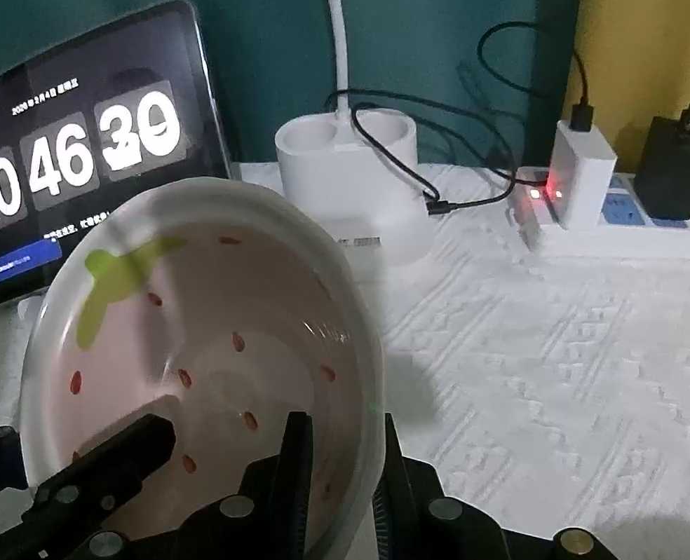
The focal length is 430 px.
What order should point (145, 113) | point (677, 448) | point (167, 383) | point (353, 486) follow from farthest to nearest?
point (145, 113), point (677, 448), point (167, 383), point (353, 486)

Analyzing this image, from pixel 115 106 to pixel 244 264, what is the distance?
212mm

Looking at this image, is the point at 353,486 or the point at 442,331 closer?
the point at 353,486

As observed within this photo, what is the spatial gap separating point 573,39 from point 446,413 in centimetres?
28.1

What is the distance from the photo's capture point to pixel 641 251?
256 millimetres

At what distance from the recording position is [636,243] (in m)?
0.25

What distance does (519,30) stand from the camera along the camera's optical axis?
0.26m

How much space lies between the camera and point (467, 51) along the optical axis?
26.7cm

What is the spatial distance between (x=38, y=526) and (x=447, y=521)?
9.7 centimetres

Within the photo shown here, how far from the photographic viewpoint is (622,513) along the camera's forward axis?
15.8 cm

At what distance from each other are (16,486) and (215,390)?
0.08 meters

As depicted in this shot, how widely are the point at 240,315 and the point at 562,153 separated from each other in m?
0.22

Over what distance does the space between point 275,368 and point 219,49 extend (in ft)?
0.82

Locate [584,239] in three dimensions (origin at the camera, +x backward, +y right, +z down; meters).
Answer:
(-0.256, 0.160, -0.029)

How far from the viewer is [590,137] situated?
22.4 cm

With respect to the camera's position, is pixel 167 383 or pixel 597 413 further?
pixel 597 413

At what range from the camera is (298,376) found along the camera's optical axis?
13.5cm

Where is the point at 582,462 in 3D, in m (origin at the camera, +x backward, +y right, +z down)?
(-0.181, 0.122, 0.091)

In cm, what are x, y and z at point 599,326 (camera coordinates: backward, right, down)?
(-23.1, 15.7, 2.6)

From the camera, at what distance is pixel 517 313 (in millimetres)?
245

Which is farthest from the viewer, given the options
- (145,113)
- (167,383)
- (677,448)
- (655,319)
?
(145,113)

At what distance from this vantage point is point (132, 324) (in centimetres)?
13.8

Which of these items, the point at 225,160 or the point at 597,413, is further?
the point at 225,160
